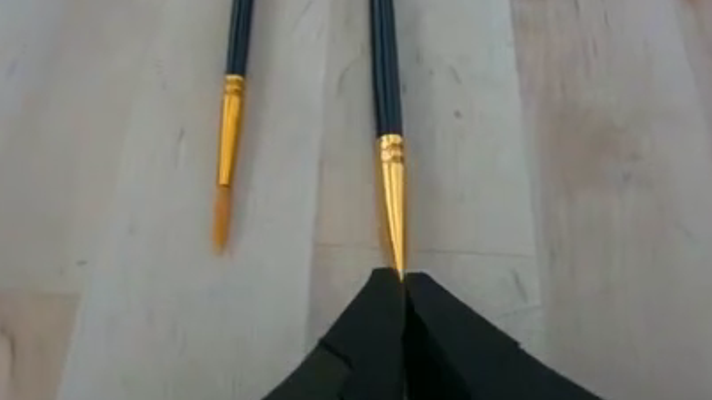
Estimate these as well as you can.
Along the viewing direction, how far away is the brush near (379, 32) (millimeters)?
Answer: about 138 mm
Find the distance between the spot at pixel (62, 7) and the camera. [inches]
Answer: about 5.4 in
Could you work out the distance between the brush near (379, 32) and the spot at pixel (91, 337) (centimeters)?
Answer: about 9.1 cm
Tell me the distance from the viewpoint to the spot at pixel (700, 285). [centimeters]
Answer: about 11.8 cm
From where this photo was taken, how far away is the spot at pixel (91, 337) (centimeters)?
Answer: about 10.6 cm
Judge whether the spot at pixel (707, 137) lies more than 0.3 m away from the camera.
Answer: no
